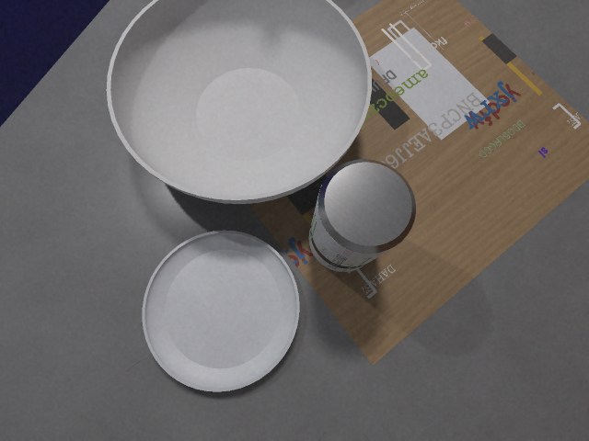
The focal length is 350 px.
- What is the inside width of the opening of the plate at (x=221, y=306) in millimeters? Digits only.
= 138
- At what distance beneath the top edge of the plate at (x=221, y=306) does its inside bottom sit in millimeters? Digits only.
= 9
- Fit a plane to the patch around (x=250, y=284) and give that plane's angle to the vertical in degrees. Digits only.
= 90
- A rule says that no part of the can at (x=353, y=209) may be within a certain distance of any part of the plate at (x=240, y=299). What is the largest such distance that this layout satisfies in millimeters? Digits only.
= 27
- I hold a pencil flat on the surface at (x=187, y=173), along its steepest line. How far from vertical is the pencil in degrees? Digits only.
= 51
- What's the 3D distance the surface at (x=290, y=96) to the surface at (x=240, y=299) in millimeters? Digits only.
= 222
